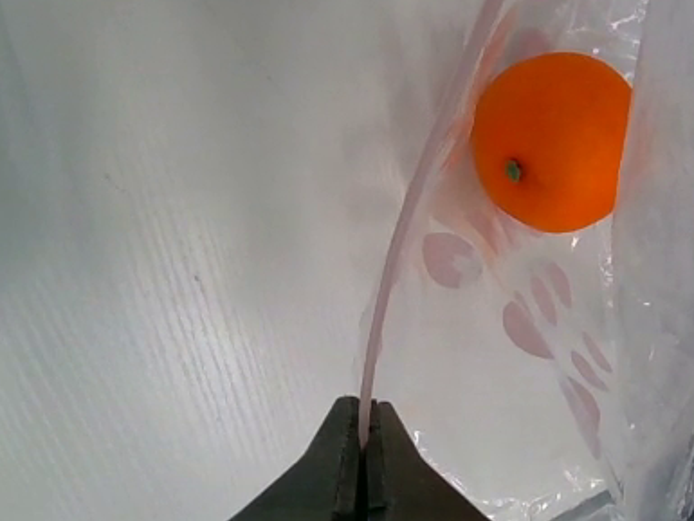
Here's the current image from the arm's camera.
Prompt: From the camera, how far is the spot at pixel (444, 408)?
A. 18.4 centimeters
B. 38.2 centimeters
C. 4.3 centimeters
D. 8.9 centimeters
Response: B.

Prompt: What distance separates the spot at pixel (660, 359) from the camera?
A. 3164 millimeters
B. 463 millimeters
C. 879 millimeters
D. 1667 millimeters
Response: B.

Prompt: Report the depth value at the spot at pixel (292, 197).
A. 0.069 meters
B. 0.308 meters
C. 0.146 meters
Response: B.

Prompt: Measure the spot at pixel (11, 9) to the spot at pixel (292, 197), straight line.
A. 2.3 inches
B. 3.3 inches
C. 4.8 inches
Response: C.

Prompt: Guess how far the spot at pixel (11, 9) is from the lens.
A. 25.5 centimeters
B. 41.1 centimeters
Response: A.

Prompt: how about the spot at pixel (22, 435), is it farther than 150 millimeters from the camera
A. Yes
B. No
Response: A.

